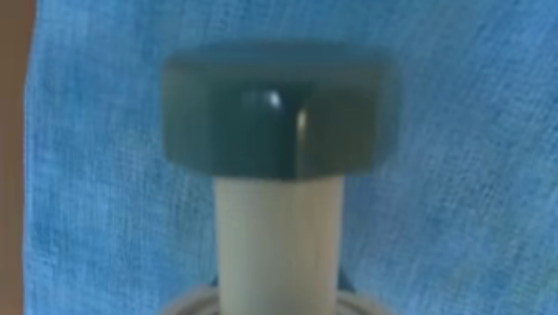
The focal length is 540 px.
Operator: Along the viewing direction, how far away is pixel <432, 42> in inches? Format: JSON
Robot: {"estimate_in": 6.1}
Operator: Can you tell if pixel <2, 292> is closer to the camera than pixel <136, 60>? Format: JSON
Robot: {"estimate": false}
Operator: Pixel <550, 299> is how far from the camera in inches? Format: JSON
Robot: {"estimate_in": 6.4}
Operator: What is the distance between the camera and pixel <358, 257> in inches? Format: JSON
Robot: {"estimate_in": 6.9}
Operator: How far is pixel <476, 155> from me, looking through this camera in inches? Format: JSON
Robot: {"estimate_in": 6.2}
